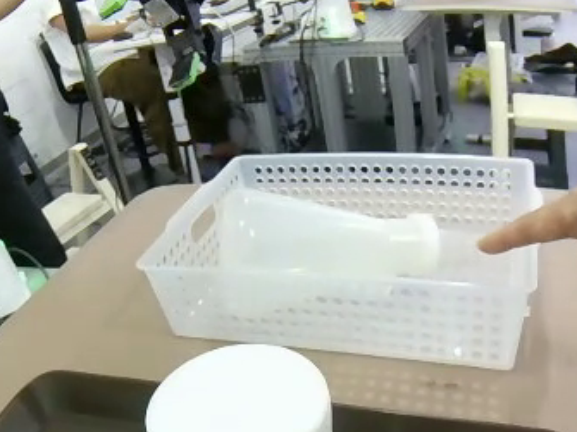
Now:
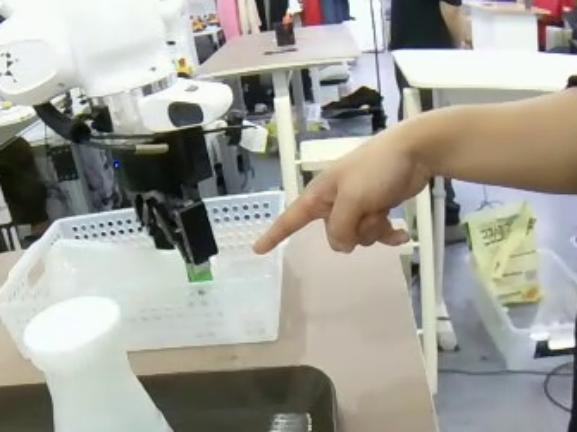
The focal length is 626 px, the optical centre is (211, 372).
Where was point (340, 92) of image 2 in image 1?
[542, 45]
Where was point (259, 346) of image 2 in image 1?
[487, 374]
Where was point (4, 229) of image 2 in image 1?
[181, 147]
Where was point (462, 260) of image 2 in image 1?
out of view
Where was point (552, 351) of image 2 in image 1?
out of view
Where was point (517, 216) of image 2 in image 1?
out of view
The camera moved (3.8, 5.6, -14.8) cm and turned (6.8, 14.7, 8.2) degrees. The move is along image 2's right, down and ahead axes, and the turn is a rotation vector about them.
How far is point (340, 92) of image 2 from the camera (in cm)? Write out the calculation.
Match in image 1: (542, 45)
Lens distortion: too large to triangulate
Estimated depth: about 462.1 cm
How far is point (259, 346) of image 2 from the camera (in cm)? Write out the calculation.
Match in image 1: (487, 374)
Lens distortion: too large to triangulate
Estimated depth: about 57.9 cm
